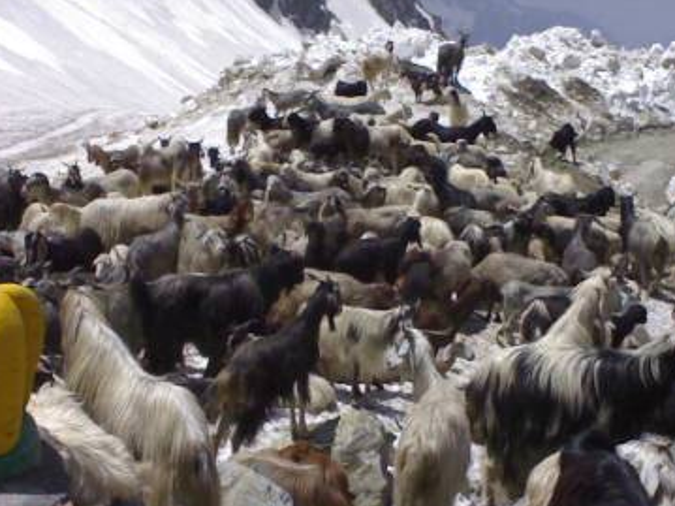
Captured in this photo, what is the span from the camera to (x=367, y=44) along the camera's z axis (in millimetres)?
32716

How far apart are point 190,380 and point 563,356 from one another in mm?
2607

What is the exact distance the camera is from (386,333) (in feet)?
29.8

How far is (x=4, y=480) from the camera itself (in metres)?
4.32

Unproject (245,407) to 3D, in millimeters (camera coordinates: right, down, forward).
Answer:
(-601, 1005, 7726)

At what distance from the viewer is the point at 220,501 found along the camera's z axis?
596cm

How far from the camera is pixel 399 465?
636 cm

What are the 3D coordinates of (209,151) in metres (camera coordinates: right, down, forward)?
(-2.01, -1.60, 18.52)

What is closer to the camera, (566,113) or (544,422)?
(544,422)

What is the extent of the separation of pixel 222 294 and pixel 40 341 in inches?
193

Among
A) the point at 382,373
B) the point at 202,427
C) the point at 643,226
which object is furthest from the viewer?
the point at 643,226

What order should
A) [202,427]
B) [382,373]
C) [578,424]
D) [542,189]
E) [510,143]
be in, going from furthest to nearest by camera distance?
[510,143] → [542,189] → [382,373] → [578,424] → [202,427]

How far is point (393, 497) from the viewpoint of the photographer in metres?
6.80

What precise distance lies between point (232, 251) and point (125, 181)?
5.06m

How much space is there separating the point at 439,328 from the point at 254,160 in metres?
7.21

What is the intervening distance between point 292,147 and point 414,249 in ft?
22.2

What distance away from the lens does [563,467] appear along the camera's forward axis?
214 inches

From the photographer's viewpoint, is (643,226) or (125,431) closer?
(125,431)

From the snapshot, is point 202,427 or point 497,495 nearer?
point 202,427

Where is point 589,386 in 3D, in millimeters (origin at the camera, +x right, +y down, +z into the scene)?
(1566, 829, 7353)

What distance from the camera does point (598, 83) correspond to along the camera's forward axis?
28912mm

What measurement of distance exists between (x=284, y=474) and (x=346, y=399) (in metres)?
2.50

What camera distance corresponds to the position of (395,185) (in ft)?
50.6
